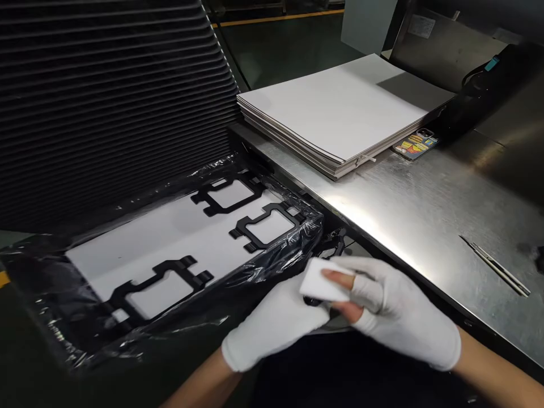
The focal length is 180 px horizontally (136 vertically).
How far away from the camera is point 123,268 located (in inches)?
24.42

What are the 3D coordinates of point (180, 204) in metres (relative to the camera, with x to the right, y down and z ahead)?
(-0.245, 0.001, 0.675)

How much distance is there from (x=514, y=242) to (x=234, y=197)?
0.73 meters

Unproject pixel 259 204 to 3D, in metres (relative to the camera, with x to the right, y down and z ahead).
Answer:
(-0.033, 0.001, 0.606)

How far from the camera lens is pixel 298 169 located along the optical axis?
42.7 cm

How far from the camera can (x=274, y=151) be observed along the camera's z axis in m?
0.46

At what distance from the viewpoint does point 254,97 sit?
44.2 cm

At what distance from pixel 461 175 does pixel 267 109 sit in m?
0.51

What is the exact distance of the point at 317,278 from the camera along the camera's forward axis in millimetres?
205

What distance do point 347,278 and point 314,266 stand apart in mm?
42

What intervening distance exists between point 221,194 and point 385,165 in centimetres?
49.2

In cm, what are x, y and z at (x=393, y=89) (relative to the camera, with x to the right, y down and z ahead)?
(46.2, -61.4, 61.8)

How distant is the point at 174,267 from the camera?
57.0 cm

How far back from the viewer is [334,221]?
1.613 ft

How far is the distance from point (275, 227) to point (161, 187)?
31.7 centimetres

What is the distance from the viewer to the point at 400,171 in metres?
0.37

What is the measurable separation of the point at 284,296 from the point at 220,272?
13.72 inches

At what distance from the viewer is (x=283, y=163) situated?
0.44m
